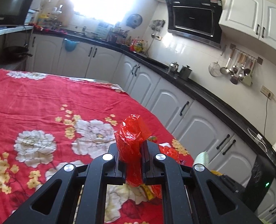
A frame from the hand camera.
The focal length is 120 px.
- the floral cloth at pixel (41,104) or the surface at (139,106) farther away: surface at (139,106)
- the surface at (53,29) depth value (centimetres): 99.8
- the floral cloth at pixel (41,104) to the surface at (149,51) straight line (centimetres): 201.7
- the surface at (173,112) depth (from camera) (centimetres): 99.9
